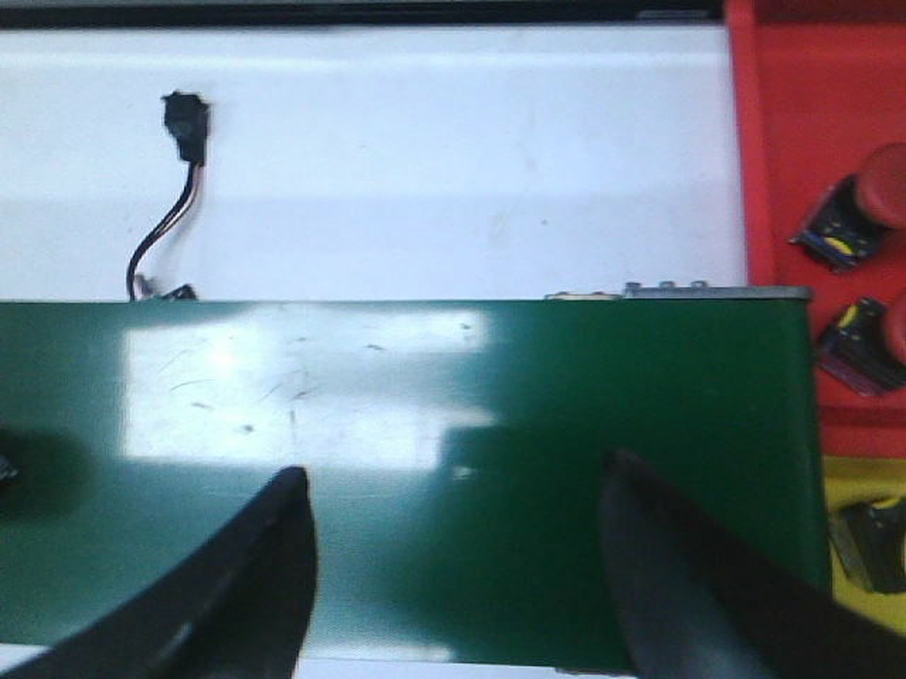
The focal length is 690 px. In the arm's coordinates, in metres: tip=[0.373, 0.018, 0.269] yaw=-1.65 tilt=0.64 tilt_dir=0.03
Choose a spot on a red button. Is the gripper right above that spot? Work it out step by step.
Red button: pixel (882, 176)
Where the gripper would land: (496, 516)
Offset right in the picture ≈ 0.167 m
Offset up in the picture ≈ 0.132 m
Picture right, in the arm's axes = (cos(yaw), sin(yaw)) = (cos(-1.65), sin(-1.65)) = (-0.079, -0.997)
Picture up, in the arm's axes = (-sin(yaw), cos(yaw)) = (0.997, -0.079)
Move = offset right × picture right + offset up × picture up = 0.167 × (-0.079, -0.997) + 0.132 × (0.997, -0.079) = (0.118, -0.177) m
Goal = tip + move = (0.373, 0.018) + (0.118, -0.177) = (0.491, -0.159) m
Length of the move = √(0.118² + (-0.177)²) = 0.213 m
Lined up (within 0.02 m)? 0.213 ≥ 0.02, so no
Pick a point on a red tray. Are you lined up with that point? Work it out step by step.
Red tray: pixel (818, 64)
Where the gripper would land: (496, 516)
Offset right in the picture ≈ 0.185 m
Offset up in the picture ≈ 0.233 m
Picture right, in the arm's axes = (cos(yaw), sin(yaw)) = (cos(-1.65), sin(-1.65)) = (-0.079, -0.997)
Picture up, in the arm's axes = (-sin(yaw), cos(yaw)) = (0.997, -0.079)
Move = offset right × picture right + offset up × picture up = 0.185 × (-0.079, -0.997) + 0.233 × (0.997, -0.079) = (0.218, -0.203) m
Goal = tip + move = (0.373, 0.018) + (0.218, -0.203) = (0.591, -0.185) m
Length of the move = √(0.218² + (-0.203)²) = 0.298 m
Lined up (within 0.02 m)? 0.298 ≥ 0.02, so no
